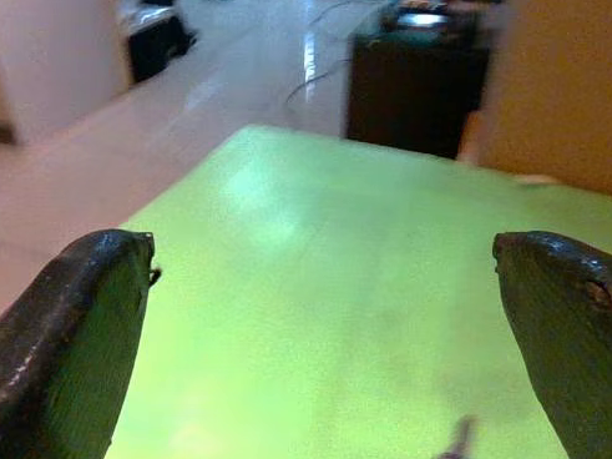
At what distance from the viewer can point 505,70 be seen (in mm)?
496

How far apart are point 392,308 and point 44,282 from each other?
316 millimetres

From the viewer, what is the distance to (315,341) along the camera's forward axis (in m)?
0.34

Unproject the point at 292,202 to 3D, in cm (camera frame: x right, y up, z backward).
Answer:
(-1.3, 2.5, -48.0)

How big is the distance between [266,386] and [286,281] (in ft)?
0.32

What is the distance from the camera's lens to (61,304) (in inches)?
2.64

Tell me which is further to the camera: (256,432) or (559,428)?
(256,432)

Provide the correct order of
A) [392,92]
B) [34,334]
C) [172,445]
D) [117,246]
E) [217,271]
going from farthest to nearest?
[392,92] > [217,271] > [172,445] > [117,246] > [34,334]

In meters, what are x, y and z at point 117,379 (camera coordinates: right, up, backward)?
(-0.031, -0.025, -0.083)

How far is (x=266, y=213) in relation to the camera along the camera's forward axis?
462mm

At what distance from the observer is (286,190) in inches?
19.63

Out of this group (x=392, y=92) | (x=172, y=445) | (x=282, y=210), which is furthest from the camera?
(x=392, y=92)

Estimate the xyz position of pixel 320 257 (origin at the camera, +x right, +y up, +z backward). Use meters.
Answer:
(0.012, -0.023, -0.413)

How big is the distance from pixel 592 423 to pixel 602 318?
0.053ft

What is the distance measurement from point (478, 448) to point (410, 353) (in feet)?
0.23

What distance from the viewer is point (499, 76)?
1.705 ft

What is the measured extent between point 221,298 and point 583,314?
1.022 ft

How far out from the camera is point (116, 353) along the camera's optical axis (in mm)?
81

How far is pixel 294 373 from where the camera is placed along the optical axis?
31.6 cm

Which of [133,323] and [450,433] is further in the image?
[450,433]

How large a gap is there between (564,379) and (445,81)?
87.0 centimetres

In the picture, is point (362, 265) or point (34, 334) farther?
point (362, 265)

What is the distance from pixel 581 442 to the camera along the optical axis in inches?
3.11
